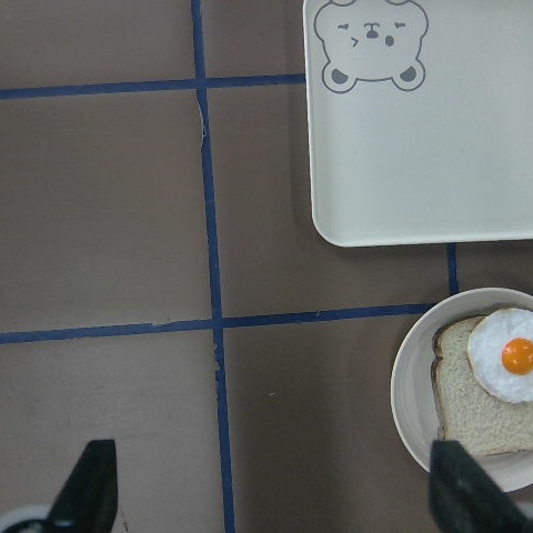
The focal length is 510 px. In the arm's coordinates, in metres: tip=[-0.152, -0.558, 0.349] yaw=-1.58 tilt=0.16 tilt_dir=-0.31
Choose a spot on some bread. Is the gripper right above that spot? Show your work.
Bread: at (491, 426)
Going straight down, the gripper lands at: (229, 341)
Error right in the picture ≈ 0.254 m
Error up in the picture ≈ -0.089 m
Picture right, in the arm's axes = (cos(yaw), sin(yaw)) = (cos(-1.58), sin(-1.58)) = (-0.009, -1.000)
Picture up, in the arm's axes = (-sin(yaw), cos(yaw)) = (1.000, -0.009)
Move = error right × picture right + error up × picture up = 0.254 × (-0.009, -1.000) + (-0.089) × (1.000, -0.009) = (-0.091, -0.253) m
New position = tip + move = (-0.152, -0.558) + (-0.091, -0.253) = (-0.243, -0.811) m
Length of the move = √((-0.091)² + (-0.253)²) = 0.269 m
Lined up (within 0.02 m)? 0.269 ≥ 0.02, so no
